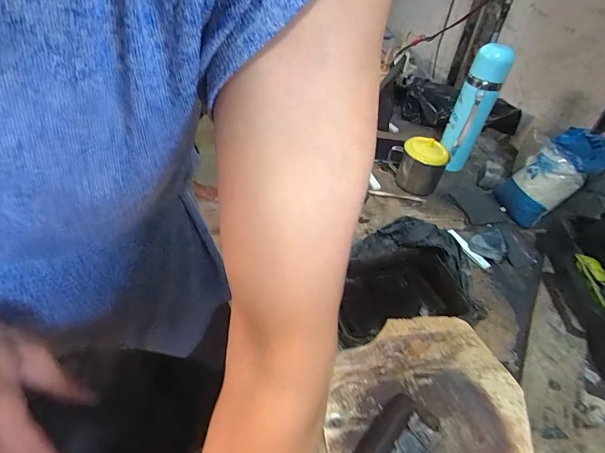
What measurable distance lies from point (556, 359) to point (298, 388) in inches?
15.60

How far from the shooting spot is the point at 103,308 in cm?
40.8

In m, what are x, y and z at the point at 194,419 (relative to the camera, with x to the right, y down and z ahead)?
(-0.094, 0.170, 0.329)

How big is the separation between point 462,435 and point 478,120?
1.661ft

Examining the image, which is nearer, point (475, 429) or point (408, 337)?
point (475, 429)

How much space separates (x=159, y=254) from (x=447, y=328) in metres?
0.332

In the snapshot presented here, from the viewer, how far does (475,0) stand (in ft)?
3.075

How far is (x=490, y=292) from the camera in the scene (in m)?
0.529

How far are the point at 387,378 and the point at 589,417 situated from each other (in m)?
0.244

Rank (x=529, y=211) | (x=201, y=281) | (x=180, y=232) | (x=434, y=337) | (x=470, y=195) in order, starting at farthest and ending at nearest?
(x=470, y=195) > (x=529, y=211) > (x=201, y=281) > (x=180, y=232) > (x=434, y=337)

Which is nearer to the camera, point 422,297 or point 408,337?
point 408,337

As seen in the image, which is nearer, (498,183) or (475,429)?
(475,429)

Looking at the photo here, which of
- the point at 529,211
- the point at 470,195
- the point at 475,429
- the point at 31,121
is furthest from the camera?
the point at 470,195

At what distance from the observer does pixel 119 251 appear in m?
0.380

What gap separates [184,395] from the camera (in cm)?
34.6

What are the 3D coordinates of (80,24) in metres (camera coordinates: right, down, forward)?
(-0.090, -0.082, 0.151)

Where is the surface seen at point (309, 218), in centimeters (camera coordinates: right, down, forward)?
(0.3, -0.4, 18.5)

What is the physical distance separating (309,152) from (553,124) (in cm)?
78.0

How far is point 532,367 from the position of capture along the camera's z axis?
1.468 feet

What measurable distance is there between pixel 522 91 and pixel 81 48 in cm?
85.0

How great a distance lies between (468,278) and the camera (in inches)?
18.78

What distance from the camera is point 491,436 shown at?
0.335m

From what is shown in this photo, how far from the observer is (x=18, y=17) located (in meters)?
0.144
